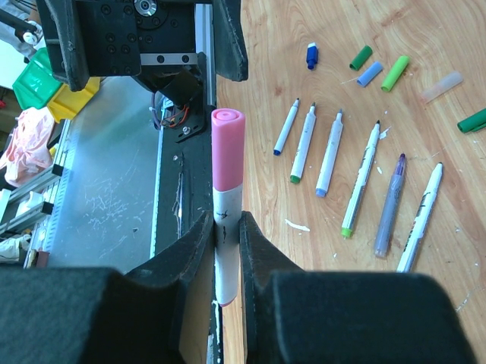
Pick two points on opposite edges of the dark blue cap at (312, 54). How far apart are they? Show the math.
Real size ≈ 4.1 cm
Edge pixels: (312, 42), (312, 70)
Size in pixels = 70 - 42 = 28 px
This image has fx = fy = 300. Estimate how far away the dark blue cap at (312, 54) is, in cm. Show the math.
Depth = focal length * real size / size in pixels = 300 * 4.1 / 28 = 43.9 cm
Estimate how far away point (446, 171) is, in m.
0.272
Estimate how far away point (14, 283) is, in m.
0.033
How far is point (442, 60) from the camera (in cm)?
31.3
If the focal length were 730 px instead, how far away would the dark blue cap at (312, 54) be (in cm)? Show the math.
Depth = focal length * real size / size in pixels = 730 * 4.1 / 28 = 106.9 cm
